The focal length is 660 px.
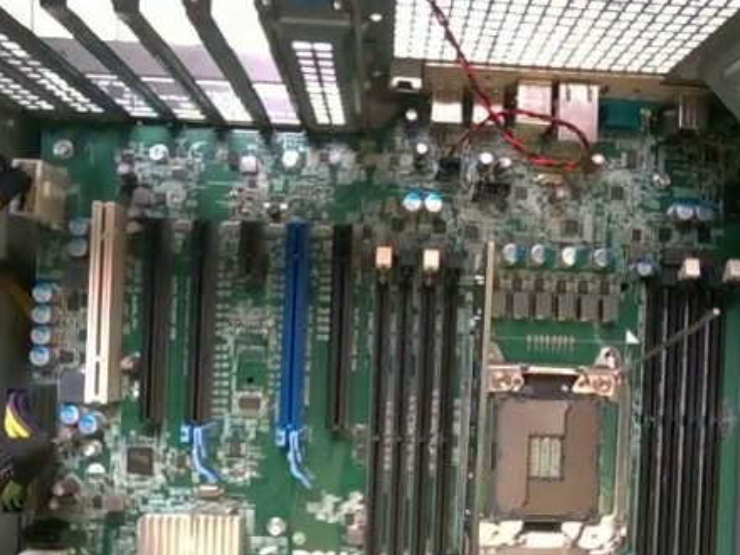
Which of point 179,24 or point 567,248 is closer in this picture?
point 179,24

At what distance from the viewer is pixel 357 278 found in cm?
30.2

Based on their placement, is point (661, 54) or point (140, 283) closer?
point (661, 54)

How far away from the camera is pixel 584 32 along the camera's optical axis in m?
0.237

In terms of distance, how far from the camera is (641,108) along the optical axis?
11.69 inches

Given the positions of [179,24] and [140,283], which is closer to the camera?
[179,24]

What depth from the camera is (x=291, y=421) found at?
29.0 centimetres

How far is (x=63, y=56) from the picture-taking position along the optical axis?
0.786 ft

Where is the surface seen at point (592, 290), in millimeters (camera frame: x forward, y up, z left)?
(300, -6, -103)

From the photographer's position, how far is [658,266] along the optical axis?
0.300 metres

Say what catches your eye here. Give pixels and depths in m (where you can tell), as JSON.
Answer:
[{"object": "ram", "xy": [478, 422]}, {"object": "CPU socket", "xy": [552, 448], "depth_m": 0.294}]

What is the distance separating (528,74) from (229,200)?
5.55 inches

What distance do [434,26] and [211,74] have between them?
83mm

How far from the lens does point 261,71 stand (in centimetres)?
24.4

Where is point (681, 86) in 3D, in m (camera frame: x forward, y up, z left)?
(0.276, 0.080, -0.132)

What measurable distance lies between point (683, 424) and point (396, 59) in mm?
206

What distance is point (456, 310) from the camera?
0.297 metres

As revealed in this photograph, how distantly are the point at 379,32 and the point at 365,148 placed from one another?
0.215ft
